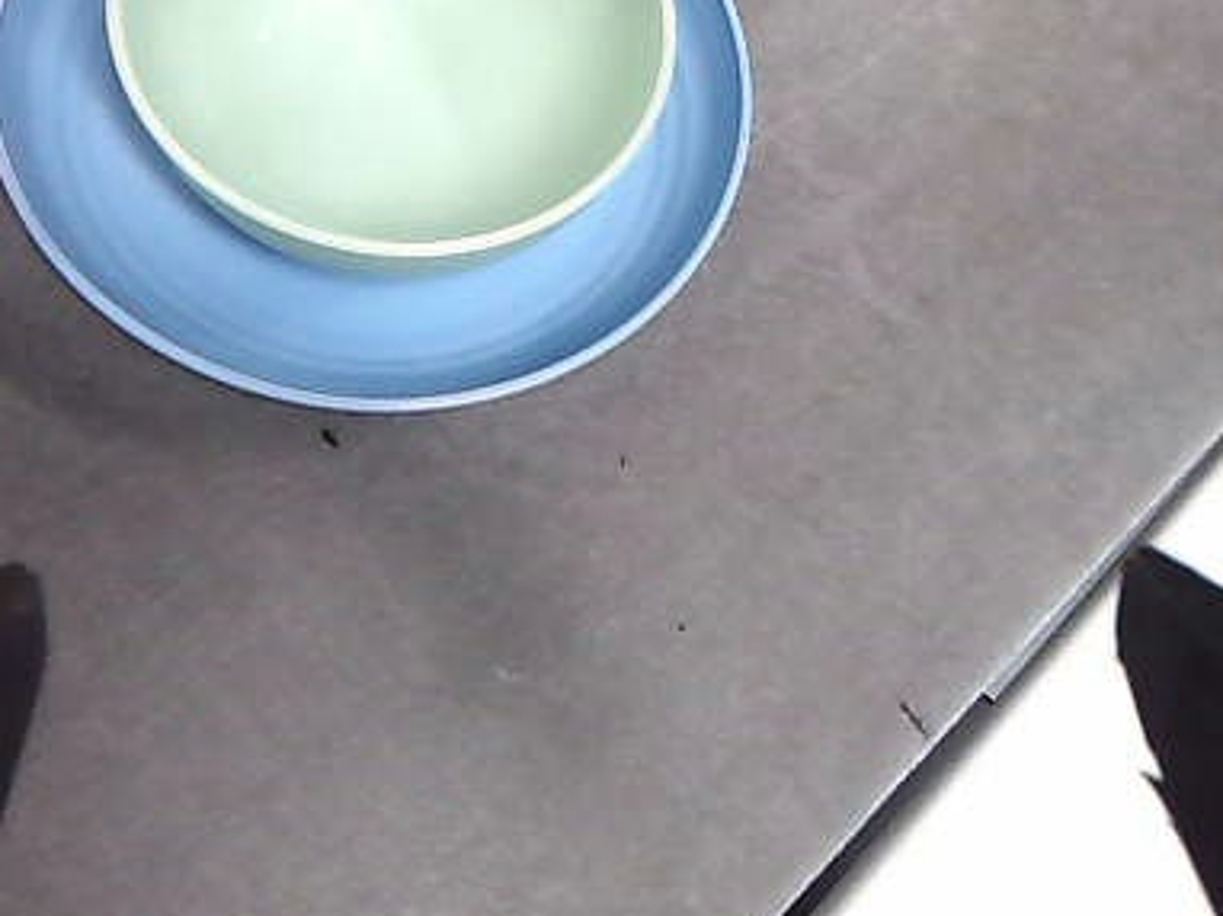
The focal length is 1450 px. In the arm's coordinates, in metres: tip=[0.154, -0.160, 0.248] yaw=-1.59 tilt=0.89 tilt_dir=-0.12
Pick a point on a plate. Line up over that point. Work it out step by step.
Plate: at (404, 337)
Going straight down, the gripper lands at: (465, 907)
Error right in the image ≈ -0.021 m
Error up in the image ≈ 0.130 m
Image right, in the arm's axes = (cos(yaw), sin(yaw)) = (cos(-1.59), sin(-1.59)) = (-0.019, -1.000)
Image up, in the arm's axes = (-sin(yaw), cos(yaw)) = (1.000, -0.019)
Move = error right × image right + error up × image up = -0.021 × (-0.019, -1.000) + 0.130 × (1.000, -0.019) = (0.130, 0.019) m
New position = tip + move = (0.154, -0.160) + (0.130, 0.019) = (0.284, -0.141) m
Distance to move = √(0.130² + 0.019²) = 0.131 m
Lined up to begin with (within 0.02 m)? 0.131 ≥ 0.02, so no
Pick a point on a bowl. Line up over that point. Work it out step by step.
Bowl: at (392, 8)
Going straight down, the gripper lands at: (465, 907)
Error right in the image ≈ -0.030 m
Error up in the image ≈ 0.232 m
Image right, in the arm's axes = (cos(yaw), sin(yaw)) = (cos(-1.59), sin(-1.59)) = (-0.019, -1.000)
Image up, in the arm's axes = (-sin(yaw), cos(yaw)) = (1.000, -0.019)
Move = error right × image right + error up × image up = -0.030 × (-0.019, -1.000) + 0.232 × (1.000, -0.019) = (0.233, 0.026) m
New position = tip + move = (0.154, -0.160) + (0.233, 0.026) = (0.387, -0.134) m
Distance to move = √(0.233² + 0.026²) = 0.234 m
Lined up to begin with (within 0.02 m)? 0.234 ≥ 0.02, so no
